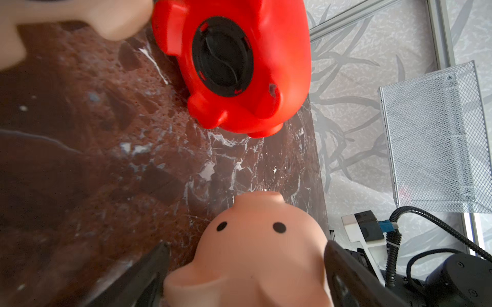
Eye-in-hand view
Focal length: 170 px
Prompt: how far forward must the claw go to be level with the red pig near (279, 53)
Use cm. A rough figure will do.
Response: 5

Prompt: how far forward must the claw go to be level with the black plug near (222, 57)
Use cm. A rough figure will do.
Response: 6

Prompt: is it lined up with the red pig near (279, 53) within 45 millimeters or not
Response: no

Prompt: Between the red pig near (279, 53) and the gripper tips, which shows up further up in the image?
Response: the red pig near (279, 53)

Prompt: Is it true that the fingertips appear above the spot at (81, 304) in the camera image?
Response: yes

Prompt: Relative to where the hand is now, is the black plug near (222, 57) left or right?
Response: left

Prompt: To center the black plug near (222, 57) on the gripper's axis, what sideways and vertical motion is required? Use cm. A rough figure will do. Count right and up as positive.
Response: -1, 9

